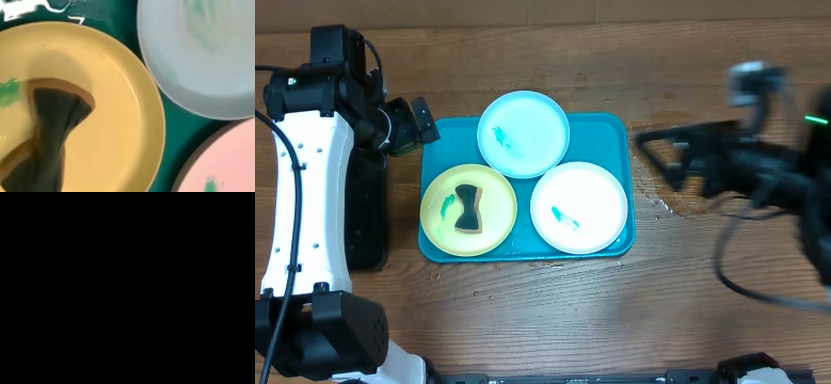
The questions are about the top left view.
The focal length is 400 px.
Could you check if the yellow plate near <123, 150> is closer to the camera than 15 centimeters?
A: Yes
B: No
B
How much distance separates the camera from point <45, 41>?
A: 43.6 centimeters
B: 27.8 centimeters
B
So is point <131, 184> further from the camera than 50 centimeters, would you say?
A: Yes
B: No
B
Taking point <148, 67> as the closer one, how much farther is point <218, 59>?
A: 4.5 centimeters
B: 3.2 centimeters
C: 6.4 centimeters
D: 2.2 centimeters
A
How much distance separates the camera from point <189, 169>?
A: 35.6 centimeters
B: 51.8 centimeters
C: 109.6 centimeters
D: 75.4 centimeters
A
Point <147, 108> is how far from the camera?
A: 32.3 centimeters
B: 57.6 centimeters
A
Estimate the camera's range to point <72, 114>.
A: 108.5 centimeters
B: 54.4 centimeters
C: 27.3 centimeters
C
